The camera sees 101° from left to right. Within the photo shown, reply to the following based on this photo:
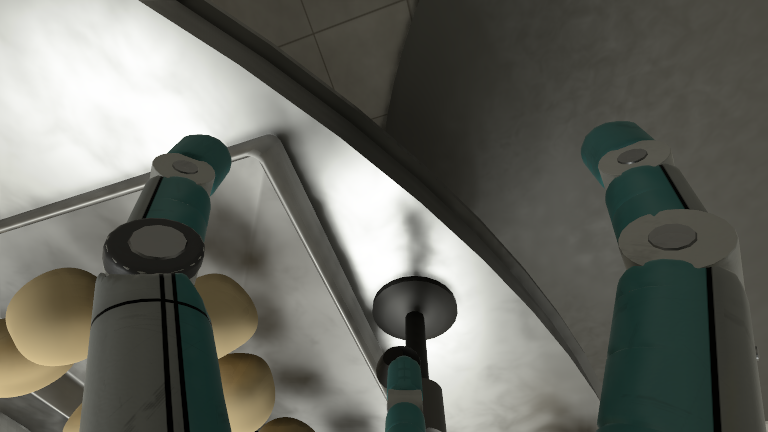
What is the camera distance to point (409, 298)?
351 mm

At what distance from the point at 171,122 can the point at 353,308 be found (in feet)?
0.822

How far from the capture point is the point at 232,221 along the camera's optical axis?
12.68 inches

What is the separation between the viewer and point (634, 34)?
0.933m

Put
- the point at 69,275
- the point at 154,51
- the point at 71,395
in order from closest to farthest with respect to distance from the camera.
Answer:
1. the point at 154,51
2. the point at 69,275
3. the point at 71,395

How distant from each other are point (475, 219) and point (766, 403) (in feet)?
8.912

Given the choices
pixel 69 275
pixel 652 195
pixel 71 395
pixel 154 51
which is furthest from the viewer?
pixel 71 395

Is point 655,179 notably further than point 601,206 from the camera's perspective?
No

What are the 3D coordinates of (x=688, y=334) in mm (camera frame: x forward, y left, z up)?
(49, -47, -18)

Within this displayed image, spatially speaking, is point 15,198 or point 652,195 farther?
point 15,198

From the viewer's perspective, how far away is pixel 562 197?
1.211 m

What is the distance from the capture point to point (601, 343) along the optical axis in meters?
1.612

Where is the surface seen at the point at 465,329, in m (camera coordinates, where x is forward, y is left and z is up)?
(0.394, -0.101, -0.141)

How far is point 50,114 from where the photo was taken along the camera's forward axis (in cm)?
28.0

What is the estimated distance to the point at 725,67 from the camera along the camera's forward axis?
965 millimetres

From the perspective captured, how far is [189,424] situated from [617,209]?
98 mm

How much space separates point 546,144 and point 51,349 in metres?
1.251

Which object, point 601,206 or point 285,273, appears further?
point 601,206

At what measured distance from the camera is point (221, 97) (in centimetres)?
26.5

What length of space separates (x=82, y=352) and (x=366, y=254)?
10.66 inches

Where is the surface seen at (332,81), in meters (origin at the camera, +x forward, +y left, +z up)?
(1.051, 0.171, 0.446)

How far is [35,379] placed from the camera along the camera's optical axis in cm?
33.2

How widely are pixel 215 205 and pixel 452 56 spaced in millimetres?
912
